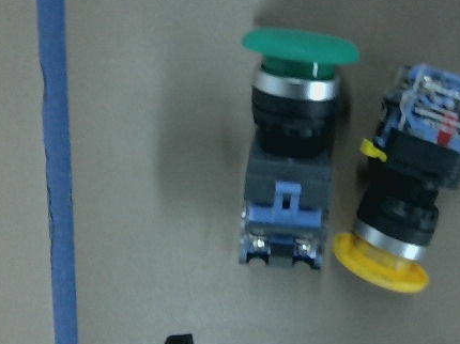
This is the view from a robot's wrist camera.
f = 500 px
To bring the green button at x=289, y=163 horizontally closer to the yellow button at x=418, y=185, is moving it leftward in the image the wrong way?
yes
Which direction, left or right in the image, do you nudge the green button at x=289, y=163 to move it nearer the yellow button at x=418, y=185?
right
